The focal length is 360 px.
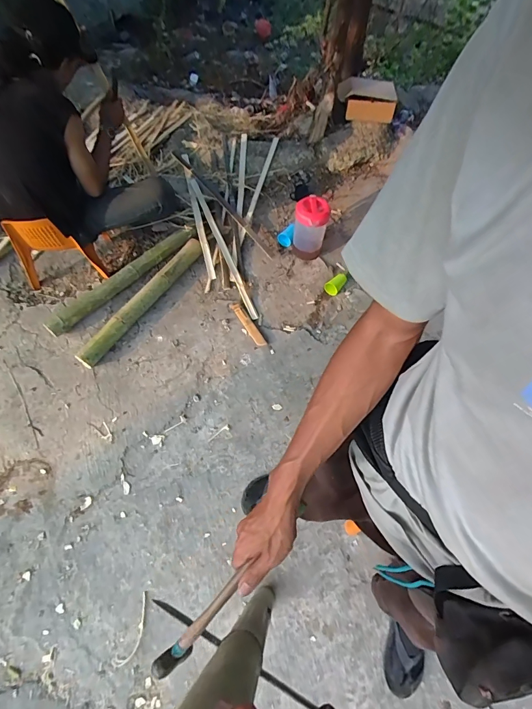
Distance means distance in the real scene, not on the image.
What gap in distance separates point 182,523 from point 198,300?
3.253ft

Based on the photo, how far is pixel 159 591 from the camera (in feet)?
3.916

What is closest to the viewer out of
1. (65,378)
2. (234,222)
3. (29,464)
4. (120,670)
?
(120,670)

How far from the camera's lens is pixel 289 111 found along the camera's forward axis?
8.114ft

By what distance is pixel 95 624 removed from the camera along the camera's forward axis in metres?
1.156

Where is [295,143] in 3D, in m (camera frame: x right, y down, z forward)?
(0.178, -1.269, 2.194)

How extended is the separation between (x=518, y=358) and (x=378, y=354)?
0.666 ft

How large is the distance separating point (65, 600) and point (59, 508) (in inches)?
11.41

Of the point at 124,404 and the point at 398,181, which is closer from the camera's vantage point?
the point at 398,181

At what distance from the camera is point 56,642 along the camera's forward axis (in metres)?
1.129

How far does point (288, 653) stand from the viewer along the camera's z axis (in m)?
1.124

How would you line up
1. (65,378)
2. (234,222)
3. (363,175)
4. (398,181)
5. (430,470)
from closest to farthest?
(398,181)
(430,470)
(65,378)
(234,222)
(363,175)

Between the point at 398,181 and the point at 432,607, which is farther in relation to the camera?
the point at 432,607

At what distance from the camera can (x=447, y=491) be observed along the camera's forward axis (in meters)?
0.337

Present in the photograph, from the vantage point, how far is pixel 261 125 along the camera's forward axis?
96.75 inches

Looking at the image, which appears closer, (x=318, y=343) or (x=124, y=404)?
(x=124, y=404)

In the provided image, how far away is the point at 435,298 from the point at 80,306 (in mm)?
1663

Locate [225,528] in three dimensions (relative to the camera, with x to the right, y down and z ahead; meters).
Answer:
(-0.143, 0.613, 1.287)

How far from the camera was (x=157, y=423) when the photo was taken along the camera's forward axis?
147.2 centimetres

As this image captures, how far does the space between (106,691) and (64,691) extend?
0.124m

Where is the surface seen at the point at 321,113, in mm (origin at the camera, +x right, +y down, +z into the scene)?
(311, -1348, 2041)

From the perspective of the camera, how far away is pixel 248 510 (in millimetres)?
1312

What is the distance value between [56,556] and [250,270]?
4.661 ft
